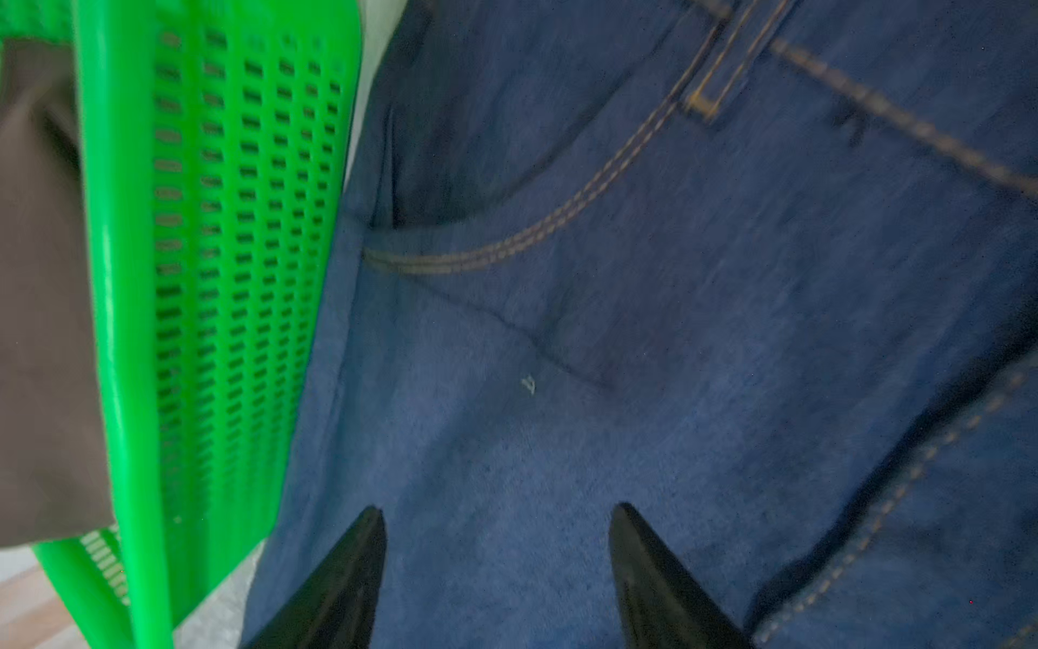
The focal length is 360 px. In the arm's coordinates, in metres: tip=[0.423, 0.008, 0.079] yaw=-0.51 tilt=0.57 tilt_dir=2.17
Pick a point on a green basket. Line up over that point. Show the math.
Green basket: pixel (218, 86)
Going straight down, the gripper lands at: (565, 422)
Offset right in the image ~ -0.082 m
Offset up in the image ~ 0.107 m
Image right, in the arm's axes = (cos(yaw), sin(yaw)) = (cos(-0.51), sin(-0.51)) = (0.873, -0.488)
Image up, in the arm's axes = (-sin(yaw), cos(yaw)) = (0.488, 0.873)
Move = offset right * image right + offset up * image up = -0.082 * (0.873, -0.488) + 0.107 * (0.488, 0.873) = (-0.019, 0.133) m
New position = tip + move = (0.423, 0.008) + (-0.019, 0.133) = (0.404, 0.141) m
Distance to move = sqrt((-0.019)**2 + 0.133**2) = 0.134 m
Lined up before the move (within 0.02 m)? 0.134 >= 0.02, so no
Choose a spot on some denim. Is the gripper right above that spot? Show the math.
Denim: pixel (679, 305)
Going straight down, the gripper lands at: (565, 422)
Offset right in the image ~ 0.036 m
Offset up in the image ~ 0.048 m
Image right, in the arm's axes = (cos(yaw), sin(yaw)) = (cos(-0.51), sin(-0.51)) = (0.873, -0.488)
Image up, in the arm's axes = (-sin(yaw), cos(yaw)) = (0.488, 0.873)
Move = offset right * image right + offset up * image up = 0.036 * (0.873, -0.488) + 0.048 * (0.488, 0.873) = (0.055, 0.024) m
New position = tip + move = (0.423, 0.008) + (0.055, 0.024) = (0.478, 0.032) m
Distance to move = sqrt(0.055**2 + 0.024**2) = 0.060 m
Lined up (within 0.02 m)? 0.060 >= 0.02, so no
